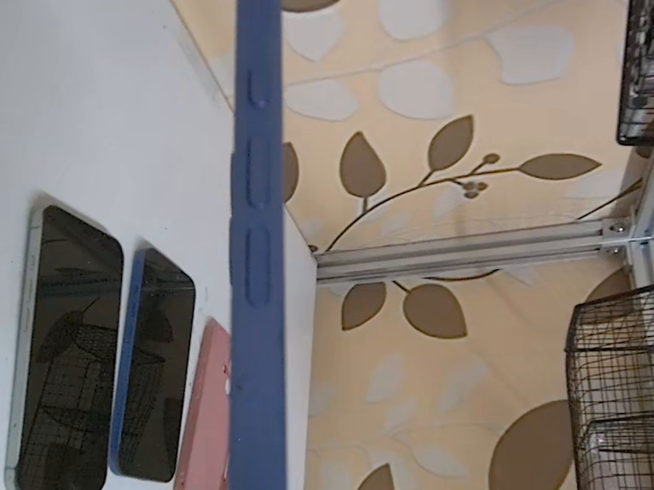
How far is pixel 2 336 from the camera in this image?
26.3 centimetres

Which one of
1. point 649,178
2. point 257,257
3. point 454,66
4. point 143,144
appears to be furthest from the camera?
point 649,178

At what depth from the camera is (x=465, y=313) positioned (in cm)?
80.6

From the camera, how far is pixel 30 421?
0.863 feet

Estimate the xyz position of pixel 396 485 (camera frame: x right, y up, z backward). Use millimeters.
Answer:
(88, -290, -712)

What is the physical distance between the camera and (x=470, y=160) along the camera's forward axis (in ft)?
2.283

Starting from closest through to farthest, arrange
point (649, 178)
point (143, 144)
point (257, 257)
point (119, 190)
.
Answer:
point (257, 257)
point (119, 190)
point (143, 144)
point (649, 178)

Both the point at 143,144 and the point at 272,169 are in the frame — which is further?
the point at 143,144

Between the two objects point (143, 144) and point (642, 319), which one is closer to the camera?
point (143, 144)

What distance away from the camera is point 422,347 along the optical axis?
2.615ft

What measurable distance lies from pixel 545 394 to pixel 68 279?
61.1 centimetres

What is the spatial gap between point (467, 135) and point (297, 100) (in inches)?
7.38

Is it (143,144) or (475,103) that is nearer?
(143,144)

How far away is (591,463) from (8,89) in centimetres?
55.7

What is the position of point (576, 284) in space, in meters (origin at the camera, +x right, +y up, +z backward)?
(0.318, -0.054, -0.786)

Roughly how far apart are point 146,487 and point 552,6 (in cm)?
48.8

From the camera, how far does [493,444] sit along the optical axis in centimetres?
71.1

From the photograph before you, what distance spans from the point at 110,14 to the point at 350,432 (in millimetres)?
556

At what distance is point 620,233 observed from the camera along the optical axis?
763 millimetres

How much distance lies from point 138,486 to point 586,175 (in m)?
0.593

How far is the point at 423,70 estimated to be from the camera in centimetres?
59.2

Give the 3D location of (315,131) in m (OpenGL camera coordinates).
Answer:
(-0.017, 0.112, -0.659)

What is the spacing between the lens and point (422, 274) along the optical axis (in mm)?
848
